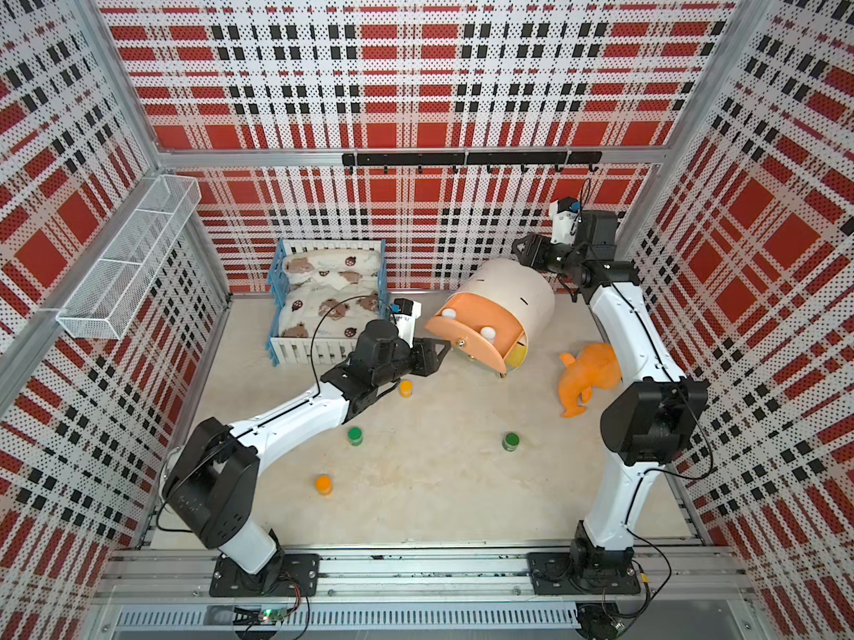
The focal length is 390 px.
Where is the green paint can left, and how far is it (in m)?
(355, 436), 0.901 m
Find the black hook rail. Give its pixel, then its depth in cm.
(453, 159), 89.8 cm
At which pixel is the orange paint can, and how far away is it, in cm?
(323, 485), 83.4 cm
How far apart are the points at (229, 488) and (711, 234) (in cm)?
100.7
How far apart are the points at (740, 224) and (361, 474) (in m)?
0.922
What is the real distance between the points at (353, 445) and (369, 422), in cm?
6.7
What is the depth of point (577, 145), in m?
0.922
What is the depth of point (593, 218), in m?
0.663
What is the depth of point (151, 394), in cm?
91.1
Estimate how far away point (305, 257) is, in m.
1.071
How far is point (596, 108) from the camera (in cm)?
84.9
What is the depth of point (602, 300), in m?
0.617
